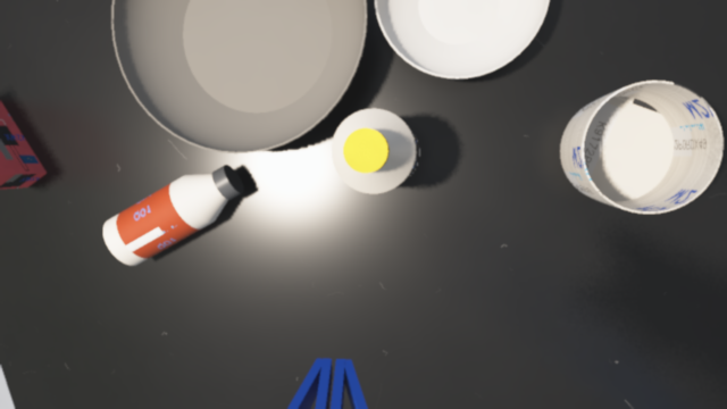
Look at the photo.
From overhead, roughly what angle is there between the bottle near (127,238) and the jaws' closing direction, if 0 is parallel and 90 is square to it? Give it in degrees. 29
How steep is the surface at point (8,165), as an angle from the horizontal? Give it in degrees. 90
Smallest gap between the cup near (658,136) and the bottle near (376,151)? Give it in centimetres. 12.1
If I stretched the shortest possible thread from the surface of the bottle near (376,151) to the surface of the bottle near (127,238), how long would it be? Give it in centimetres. 10.3
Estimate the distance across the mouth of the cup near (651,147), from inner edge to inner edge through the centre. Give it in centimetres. 9.3
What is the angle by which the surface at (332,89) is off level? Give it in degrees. 47
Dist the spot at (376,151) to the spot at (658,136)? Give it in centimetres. 26.1
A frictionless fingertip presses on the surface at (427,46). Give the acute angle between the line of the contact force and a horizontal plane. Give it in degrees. 63
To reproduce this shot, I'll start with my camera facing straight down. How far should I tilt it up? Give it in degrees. 10
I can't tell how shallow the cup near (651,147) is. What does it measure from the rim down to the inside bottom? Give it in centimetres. 7.1
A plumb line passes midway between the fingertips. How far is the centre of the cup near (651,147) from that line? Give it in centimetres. 18.6
